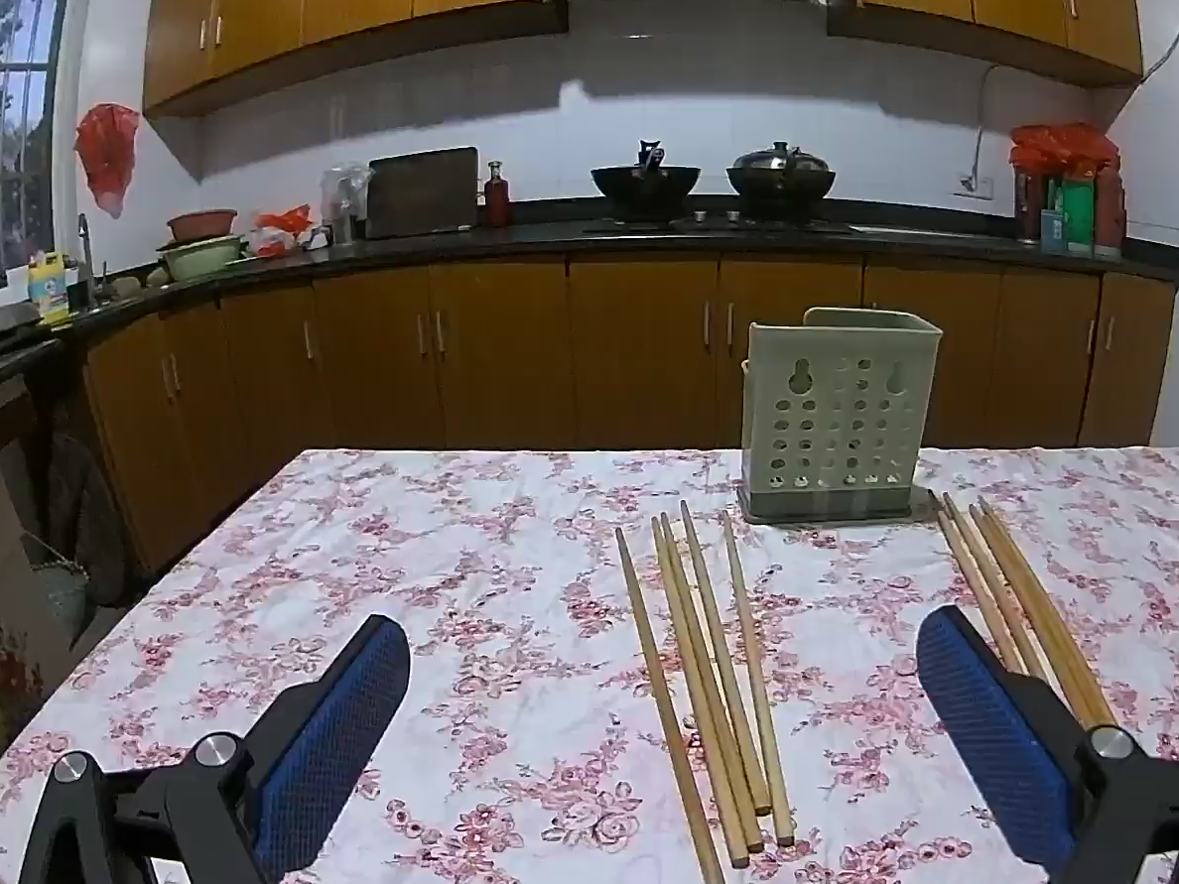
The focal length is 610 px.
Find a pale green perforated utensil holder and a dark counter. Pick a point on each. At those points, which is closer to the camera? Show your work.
Pale green perforated utensil holder: pixel (841, 411), depth ≈ 39.7 cm
Dark counter: pixel (762, 236), depth ≈ 144.5 cm
Compare the depths: 39.7 < 144.5
Closer: pale green perforated utensil holder
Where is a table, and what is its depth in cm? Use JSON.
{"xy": [488, 869], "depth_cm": 18.0}
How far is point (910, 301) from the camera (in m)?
1.482
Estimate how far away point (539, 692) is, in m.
0.275
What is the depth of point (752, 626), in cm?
31.8
